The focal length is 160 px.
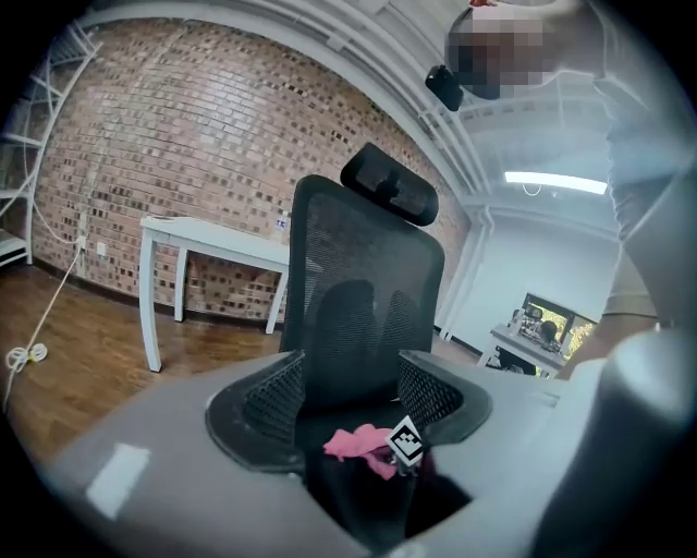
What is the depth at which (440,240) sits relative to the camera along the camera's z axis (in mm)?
2334

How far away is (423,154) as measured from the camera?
1.656 meters

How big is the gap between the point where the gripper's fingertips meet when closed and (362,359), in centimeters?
28.9

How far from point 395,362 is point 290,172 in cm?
129.3

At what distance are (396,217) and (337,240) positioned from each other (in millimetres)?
222

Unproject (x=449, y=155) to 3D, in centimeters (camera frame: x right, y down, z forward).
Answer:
(126.3, -152.8, 162.8)

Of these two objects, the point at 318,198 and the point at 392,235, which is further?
the point at 392,235

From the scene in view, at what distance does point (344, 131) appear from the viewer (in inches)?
44.22

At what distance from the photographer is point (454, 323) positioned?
2725 mm

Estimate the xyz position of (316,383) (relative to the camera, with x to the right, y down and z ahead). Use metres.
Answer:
(-0.072, 0.231, 0.310)

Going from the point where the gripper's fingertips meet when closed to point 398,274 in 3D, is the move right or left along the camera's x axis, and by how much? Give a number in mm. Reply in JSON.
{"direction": "right", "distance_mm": 119}

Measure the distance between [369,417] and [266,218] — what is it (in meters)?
1.235

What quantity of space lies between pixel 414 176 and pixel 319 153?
99.3 cm

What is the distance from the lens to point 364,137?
122.9 centimetres

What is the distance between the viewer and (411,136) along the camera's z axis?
57.88 inches

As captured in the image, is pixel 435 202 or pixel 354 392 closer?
pixel 354 392

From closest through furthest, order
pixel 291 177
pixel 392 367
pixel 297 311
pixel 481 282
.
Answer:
pixel 297 311, pixel 392 367, pixel 291 177, pixel 481 282

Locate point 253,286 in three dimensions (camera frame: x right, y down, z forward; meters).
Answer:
(-0.738, 0.085, 1.144)

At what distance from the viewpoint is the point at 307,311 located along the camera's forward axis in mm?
305

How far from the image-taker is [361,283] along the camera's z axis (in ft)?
1.211

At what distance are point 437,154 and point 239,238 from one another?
2.492m

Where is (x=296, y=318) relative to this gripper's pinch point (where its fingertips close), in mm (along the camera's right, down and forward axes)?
(-108, 29, 184)

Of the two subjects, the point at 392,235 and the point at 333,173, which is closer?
the point at 392,235

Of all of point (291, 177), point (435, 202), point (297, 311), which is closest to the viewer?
point (297, 311)

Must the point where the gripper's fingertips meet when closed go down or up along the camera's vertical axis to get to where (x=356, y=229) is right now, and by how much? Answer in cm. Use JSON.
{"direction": "up", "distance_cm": 16.2}

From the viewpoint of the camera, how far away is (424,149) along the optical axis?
1.627 m

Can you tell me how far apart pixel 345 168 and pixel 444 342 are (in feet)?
9.933
